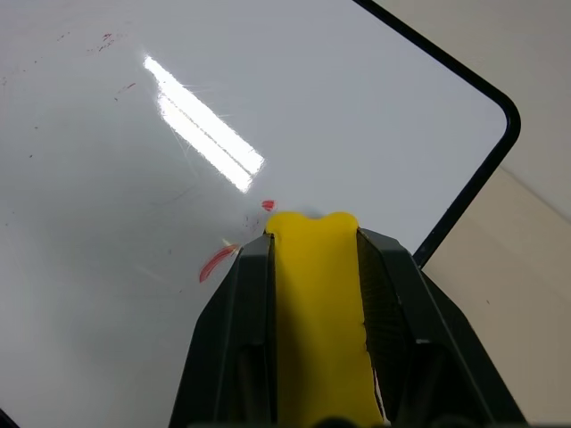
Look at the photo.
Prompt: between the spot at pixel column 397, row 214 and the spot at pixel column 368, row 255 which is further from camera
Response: the spot at pixel column 397, row 214

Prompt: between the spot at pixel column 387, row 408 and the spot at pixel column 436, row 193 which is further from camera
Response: the spot at pixel column 436, row 193

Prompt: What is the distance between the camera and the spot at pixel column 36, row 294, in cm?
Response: 12.1 centimeters

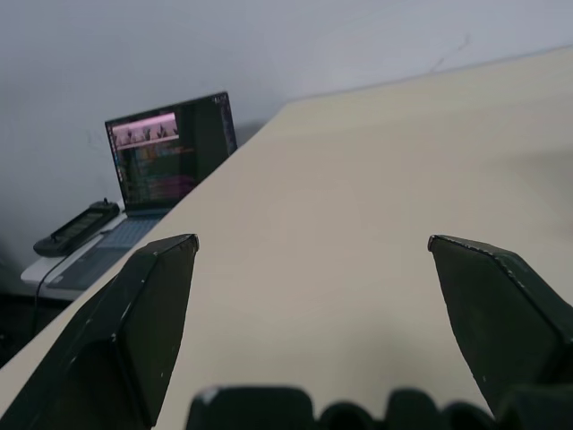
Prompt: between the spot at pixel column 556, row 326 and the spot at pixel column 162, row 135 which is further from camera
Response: the spot at pixel column 162, row 135

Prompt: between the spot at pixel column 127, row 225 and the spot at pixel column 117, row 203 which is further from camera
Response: the spot at pixel column 117, row 203

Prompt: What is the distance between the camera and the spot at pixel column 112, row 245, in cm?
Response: 70.9 centimeters

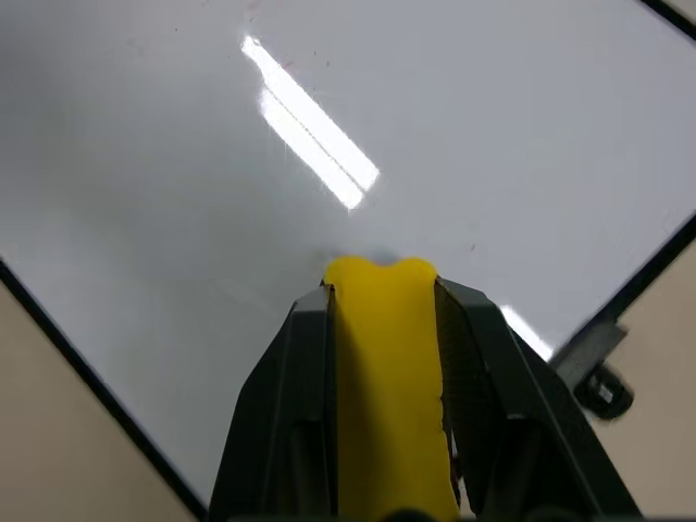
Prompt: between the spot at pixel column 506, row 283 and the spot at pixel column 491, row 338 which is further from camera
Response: the spot at pixel column 506, row 283

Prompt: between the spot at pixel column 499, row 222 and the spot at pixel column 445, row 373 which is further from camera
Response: the spot at pixel column 499, row 222

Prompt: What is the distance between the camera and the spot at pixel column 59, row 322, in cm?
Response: 13.1 centimeters

